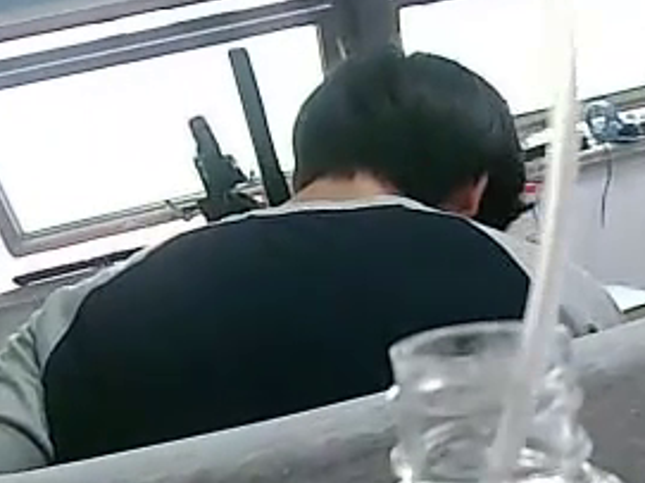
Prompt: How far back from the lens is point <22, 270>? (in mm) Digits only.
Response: 1756

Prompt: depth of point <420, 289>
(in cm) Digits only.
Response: 63.2

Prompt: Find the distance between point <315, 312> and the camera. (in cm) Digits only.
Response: 62.9

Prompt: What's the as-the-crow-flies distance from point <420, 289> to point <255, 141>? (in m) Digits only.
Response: 0.721

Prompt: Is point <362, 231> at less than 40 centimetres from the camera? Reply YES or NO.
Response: NO

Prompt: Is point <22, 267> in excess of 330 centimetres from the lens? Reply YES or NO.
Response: NO

